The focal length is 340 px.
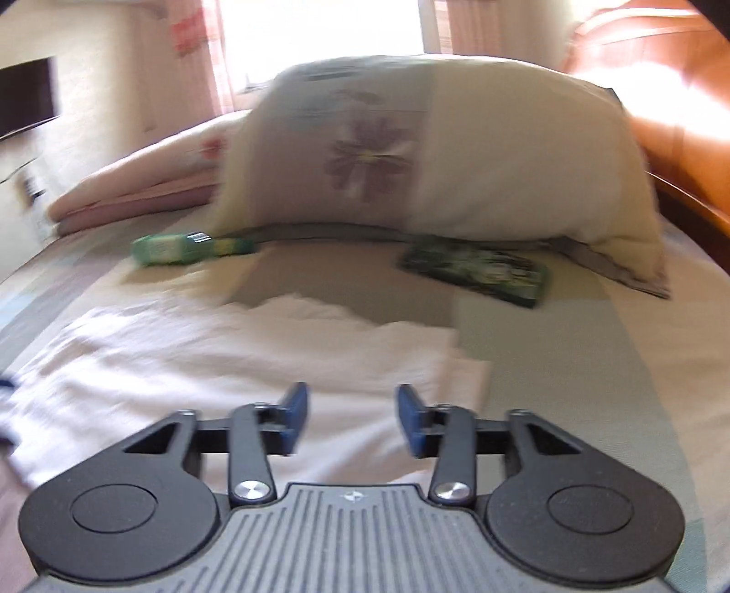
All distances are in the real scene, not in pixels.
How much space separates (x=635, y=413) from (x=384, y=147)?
367mm

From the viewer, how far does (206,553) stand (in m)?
0.039

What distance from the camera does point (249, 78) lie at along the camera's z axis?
211.3 centimetres

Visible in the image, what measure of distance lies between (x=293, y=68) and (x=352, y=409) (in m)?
0.512

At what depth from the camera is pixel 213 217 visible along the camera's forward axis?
504mm

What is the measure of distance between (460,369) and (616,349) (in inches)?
5.43

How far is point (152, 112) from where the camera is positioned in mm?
1978

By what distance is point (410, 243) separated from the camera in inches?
15.07

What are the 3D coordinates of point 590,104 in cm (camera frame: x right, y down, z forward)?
(29.6, -26.1, 28.6)

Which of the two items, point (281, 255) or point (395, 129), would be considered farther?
point (281, 255)

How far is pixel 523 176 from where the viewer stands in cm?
32.0

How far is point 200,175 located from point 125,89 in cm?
209.5

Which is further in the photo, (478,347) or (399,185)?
(399,185)

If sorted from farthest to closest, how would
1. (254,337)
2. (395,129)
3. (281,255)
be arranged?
(281,255)
(395,129)
(254,337)

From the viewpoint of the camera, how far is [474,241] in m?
0.374

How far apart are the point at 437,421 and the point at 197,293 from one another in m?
0.354

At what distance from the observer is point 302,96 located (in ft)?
1.327

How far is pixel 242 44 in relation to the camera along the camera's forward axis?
1922 mm

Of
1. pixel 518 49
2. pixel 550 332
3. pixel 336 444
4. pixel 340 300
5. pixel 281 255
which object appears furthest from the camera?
pixel 518 49

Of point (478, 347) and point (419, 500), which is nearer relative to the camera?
point (419, 500)

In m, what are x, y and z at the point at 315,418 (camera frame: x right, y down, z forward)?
(-0.024, 0.066, 0.206)

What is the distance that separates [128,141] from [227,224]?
227.6 centimetres

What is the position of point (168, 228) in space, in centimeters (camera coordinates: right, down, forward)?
(-40.8, -18.7, 65.2)
